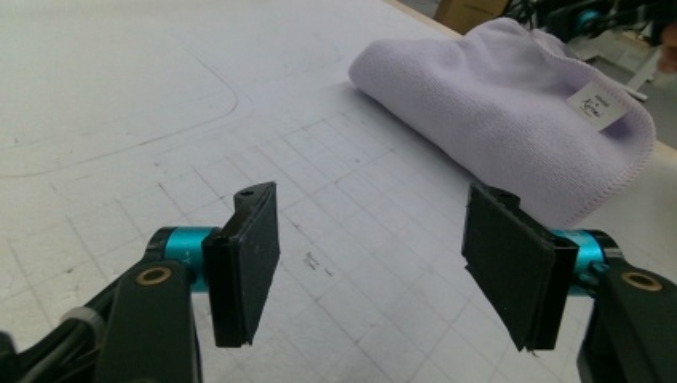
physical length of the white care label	28 mm
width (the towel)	161 mm
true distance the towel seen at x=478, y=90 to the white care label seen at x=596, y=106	69 mm
